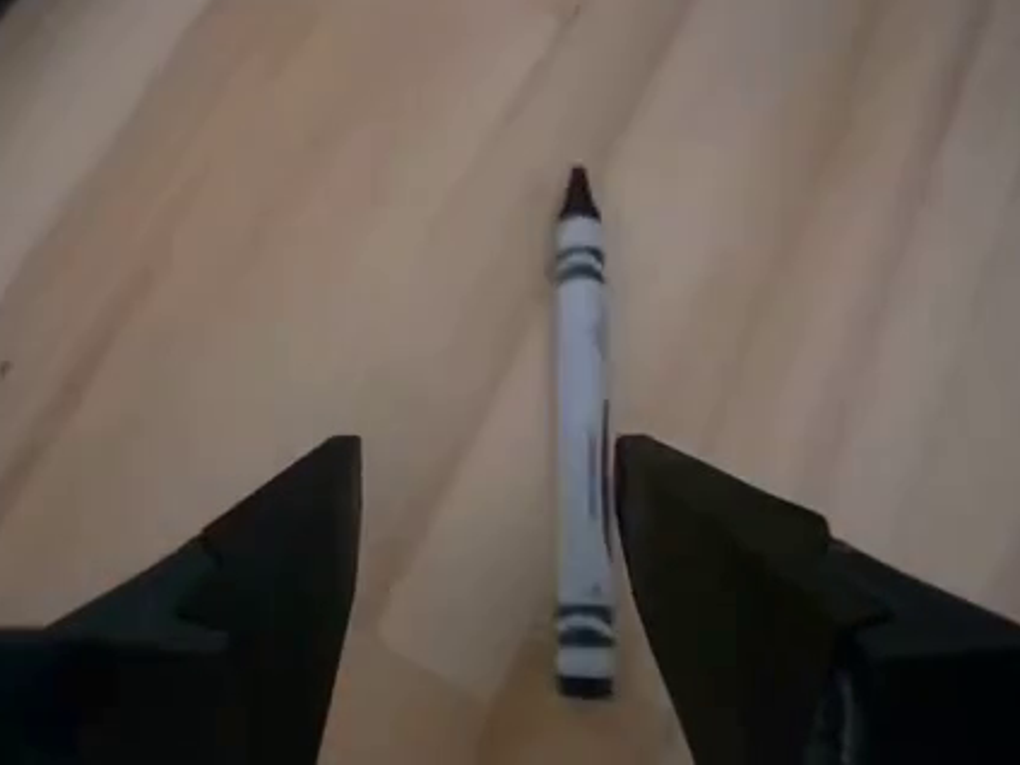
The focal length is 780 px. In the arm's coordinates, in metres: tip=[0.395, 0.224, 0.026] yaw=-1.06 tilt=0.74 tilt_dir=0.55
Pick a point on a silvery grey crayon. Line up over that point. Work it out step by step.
Silvery grey crayon: at (585, 588)
Where the gripper would land: (501, 503)
Gap right in the image ~ 0.013 m
Gap up in the image ~ -0.014 m
Image right, in the arm's axes = (cos(yaw), sin(yaw)) = (cos(-1.06), sin(-1.06)) = (0.489, -0.872)
Image up, in the arm's axes = (-sin(yaw), cos(yaw)) = (0.872, 0.489)
Move = gap right * image right + gap up * image up = 0.013 * (0.489, -0.872) + (-0.014) * (0.872, 0.489) = (-0.006, -0.018) m
Goal = tip + move = (0.395, 0.224) + (-0.006, -0.018) = (0.389, 0.206) m
Length of the move = sqrt((-0.006)**2 + (-0.018)**2) = 0.019 m
Lined up before moving (within 0.02 m)? 0.019 < 0.02, so yes
